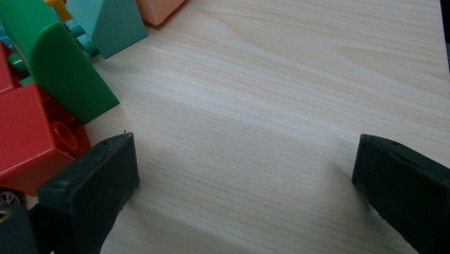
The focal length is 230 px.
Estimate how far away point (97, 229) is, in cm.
6.0
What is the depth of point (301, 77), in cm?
12.3
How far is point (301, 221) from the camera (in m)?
0.090
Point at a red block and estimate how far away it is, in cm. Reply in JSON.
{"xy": [44, 140], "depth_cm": 7.2}
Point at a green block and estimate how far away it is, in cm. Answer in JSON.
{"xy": [63, 71], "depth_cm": 8.6}
